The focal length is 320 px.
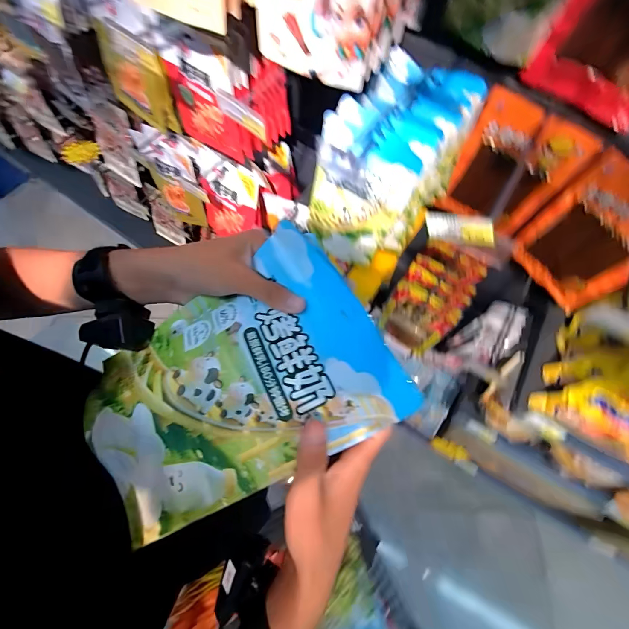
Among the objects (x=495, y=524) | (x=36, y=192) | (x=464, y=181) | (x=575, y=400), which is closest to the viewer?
(x=575, y=400)

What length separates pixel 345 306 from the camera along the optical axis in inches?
9.94

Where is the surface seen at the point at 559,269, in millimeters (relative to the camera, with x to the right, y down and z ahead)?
(493, -90, 647)

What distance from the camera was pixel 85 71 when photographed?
0.76m

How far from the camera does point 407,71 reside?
1.805 feet

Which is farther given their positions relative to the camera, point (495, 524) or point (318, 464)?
point (495, 524)

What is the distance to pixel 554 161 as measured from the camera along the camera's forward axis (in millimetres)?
558

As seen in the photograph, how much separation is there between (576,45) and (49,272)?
2.376 ft

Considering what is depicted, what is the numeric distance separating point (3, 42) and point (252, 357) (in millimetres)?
1300

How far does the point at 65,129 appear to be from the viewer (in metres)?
1.14

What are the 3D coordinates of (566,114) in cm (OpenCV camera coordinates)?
(39.6, -31.5, 50.5)

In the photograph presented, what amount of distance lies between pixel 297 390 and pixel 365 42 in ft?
1.51

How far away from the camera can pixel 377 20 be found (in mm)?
410

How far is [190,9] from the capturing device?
0.45m

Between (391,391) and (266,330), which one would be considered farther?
(266,330)

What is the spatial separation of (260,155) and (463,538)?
149.1cm

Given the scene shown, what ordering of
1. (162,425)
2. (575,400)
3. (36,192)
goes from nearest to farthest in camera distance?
(162,425), (575,400), (36,192)

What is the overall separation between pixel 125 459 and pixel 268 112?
2.421ft

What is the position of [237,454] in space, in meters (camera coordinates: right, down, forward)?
(-0.056, 0.103, 0.237)

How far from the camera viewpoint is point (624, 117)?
461 millimetres

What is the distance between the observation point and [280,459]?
23.5 cm

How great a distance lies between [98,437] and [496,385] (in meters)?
0.88

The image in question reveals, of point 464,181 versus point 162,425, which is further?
point 464,181
